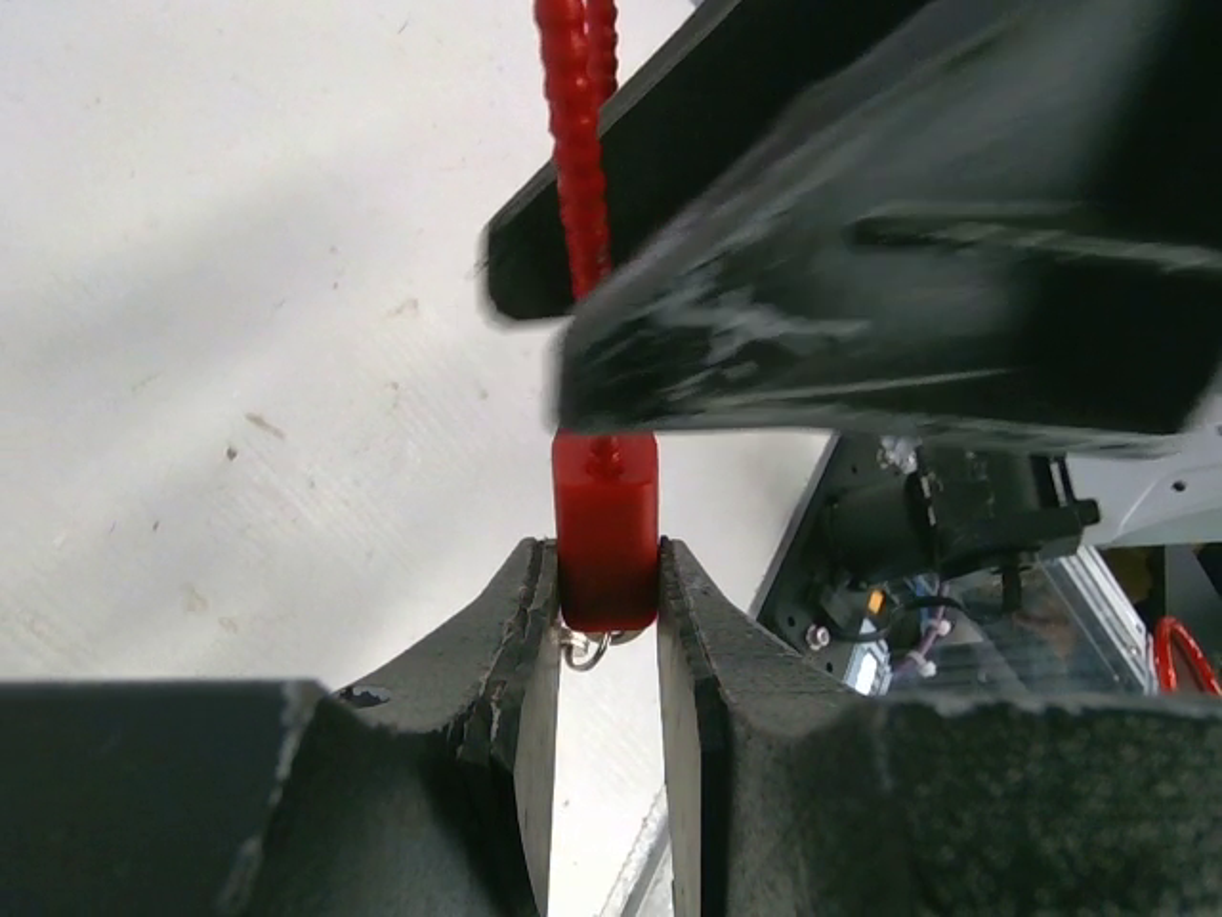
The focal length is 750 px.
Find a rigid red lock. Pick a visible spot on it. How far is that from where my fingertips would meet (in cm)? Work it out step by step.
Where the fingertips would meet: at (612, 557), depth ≈ 14.9 cm
Rigid red lock: at (604, 476), depth ≈ 12.3 cm
Forward = object depth − fingertip depth = 12.3 − 14.9 = -2.6 cm
Right of the fingertips ≈ -0.1 cm
Down from the fingertips ≈ -1.6 cm
Distance = √(forward² + right² + down²) = √((-2.6)² + (-0.1)² + (-1.6)²) = 3.1 cm
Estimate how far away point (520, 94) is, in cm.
41.5
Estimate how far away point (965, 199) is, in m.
0.077
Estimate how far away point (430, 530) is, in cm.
30.6
